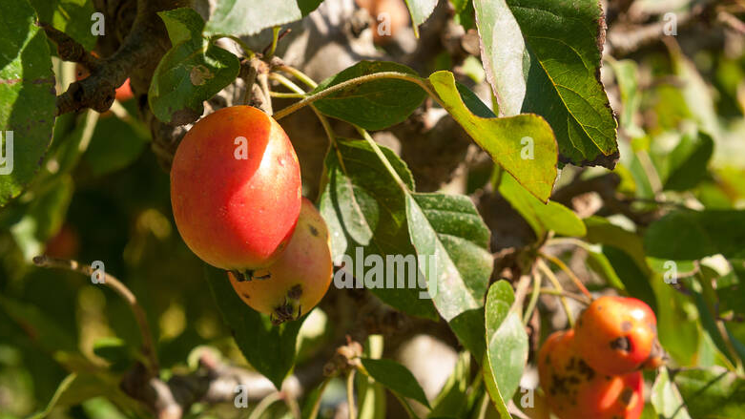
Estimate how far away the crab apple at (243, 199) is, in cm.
44.1
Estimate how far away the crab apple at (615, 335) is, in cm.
49.8
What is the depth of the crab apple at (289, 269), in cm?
46.1
